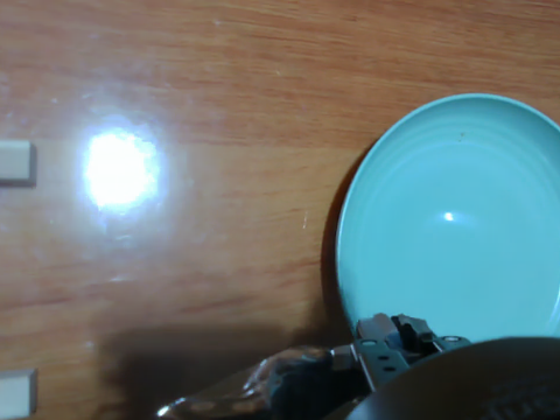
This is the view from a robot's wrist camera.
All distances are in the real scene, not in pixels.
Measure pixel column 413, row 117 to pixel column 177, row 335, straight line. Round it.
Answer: 18 cm
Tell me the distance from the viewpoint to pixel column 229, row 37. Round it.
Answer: 31 cm
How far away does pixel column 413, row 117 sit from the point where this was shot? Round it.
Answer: 31 cm
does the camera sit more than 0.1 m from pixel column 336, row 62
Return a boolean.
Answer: True
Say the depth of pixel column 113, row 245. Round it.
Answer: 28 cm
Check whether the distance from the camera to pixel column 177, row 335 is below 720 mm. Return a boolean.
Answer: True
